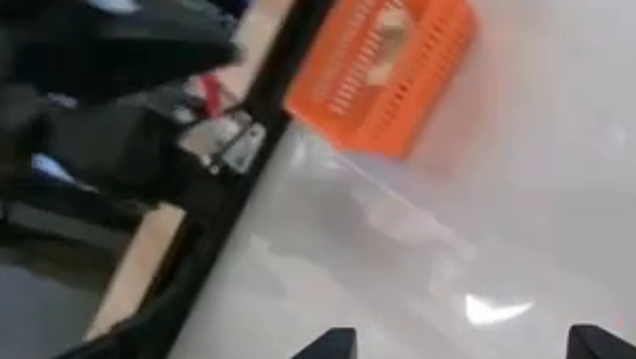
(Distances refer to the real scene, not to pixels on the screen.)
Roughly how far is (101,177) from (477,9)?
342mm

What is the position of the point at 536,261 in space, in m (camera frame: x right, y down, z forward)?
(0.145, 0.054, 0.434)

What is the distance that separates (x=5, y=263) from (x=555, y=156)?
1.821 meters

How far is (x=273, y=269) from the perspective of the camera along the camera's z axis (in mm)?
657

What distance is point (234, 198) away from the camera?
0.714 m

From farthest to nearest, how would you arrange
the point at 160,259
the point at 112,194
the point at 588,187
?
the point at 160,259
the point at 112,194
the point at 588,187

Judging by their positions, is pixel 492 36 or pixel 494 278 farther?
pixel 492 36

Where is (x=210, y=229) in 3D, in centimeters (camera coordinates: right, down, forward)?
(-10.8, 5.3, 72.3)

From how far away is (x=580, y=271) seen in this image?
1.333 ft

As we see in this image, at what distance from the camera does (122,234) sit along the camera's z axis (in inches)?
75.48

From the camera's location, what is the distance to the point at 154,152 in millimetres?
630

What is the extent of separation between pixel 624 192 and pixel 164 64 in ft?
0.897

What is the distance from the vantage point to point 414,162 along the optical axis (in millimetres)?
553

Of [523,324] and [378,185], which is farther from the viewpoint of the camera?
[378,185]

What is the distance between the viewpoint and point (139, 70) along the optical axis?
32.9cm

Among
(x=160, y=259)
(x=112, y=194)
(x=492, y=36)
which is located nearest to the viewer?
(x=492, y=36)

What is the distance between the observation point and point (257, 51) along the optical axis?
30.08 inches

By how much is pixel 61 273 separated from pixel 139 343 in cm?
137.1

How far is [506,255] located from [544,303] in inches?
1.85

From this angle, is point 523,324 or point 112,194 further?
point 112,194

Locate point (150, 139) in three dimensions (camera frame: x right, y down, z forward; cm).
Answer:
(-14.3, -3.3, 62.4)

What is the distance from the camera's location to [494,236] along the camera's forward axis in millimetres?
467

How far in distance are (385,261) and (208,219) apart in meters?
0.236
